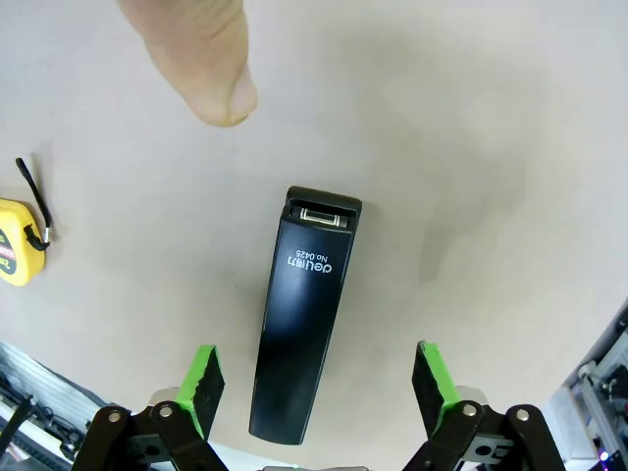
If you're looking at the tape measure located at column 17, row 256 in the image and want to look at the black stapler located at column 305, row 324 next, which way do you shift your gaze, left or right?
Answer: Right
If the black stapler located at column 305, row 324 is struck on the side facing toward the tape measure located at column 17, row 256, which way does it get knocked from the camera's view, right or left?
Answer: Right
